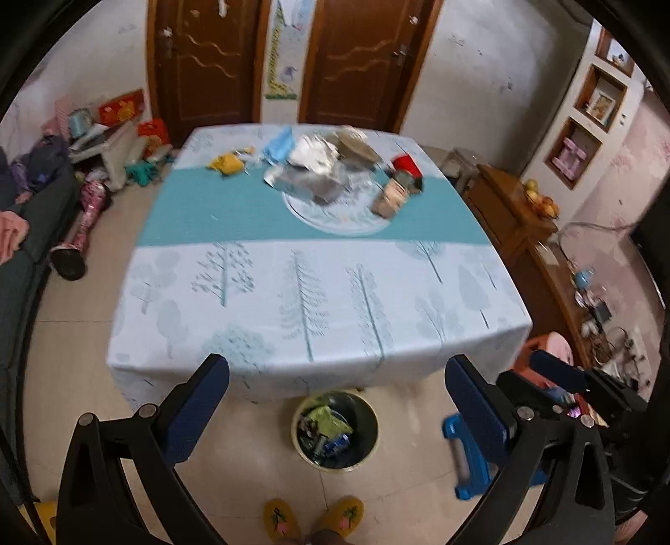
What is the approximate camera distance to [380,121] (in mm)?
2051

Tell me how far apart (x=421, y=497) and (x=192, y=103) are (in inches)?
112.82

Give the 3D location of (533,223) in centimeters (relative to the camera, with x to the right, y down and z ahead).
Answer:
(101.2, -30.7, 99.6)

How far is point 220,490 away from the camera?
59.5 centimetres

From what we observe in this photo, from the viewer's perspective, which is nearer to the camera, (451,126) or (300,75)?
(300,75)

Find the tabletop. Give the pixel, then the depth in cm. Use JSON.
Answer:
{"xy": [318, 294], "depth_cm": 32.9}

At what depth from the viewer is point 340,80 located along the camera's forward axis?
1.655 meters

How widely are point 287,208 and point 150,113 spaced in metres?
2.007

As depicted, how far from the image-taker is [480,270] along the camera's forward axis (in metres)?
0.409

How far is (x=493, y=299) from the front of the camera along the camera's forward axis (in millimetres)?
374

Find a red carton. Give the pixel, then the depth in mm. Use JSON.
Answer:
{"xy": [406, 166], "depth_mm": 484}

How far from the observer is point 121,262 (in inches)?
39.97

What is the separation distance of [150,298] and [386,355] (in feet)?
1.033

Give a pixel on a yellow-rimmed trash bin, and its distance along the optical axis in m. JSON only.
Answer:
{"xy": [335, 432], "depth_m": 0.771}

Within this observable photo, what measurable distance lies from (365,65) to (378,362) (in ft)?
7.489

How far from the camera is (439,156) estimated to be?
2.198m

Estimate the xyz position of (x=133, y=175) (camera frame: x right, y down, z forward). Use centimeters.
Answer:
(-141.1, -76.6, 129.2)

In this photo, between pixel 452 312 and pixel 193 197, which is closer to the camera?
pixel 452 312

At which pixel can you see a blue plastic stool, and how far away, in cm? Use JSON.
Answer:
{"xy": [473, 461], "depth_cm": 66.3}

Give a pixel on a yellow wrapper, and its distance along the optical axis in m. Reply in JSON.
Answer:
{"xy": [228, 162], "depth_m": 0.429}

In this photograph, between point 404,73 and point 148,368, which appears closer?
point 148,368

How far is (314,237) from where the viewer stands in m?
0.384
